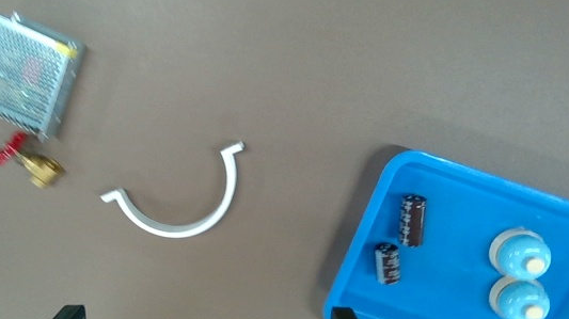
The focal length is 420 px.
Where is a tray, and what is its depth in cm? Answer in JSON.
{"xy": [433, 317], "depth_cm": 57.1}
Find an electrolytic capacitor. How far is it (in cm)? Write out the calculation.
Location: (412, 221)
Edges: (409, 246), (414, 195)
Span in pixels = √((414 - 409)² + (246 - 195)²) = 51 px
Actual span ≈ 6.5 cm
Distance from the camera = focal length · actual span / span in pixels = 420 · 6.5 / 51 = 53.5 cm
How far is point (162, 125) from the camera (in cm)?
53.8
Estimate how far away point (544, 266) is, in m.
0.500
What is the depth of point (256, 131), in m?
0.530
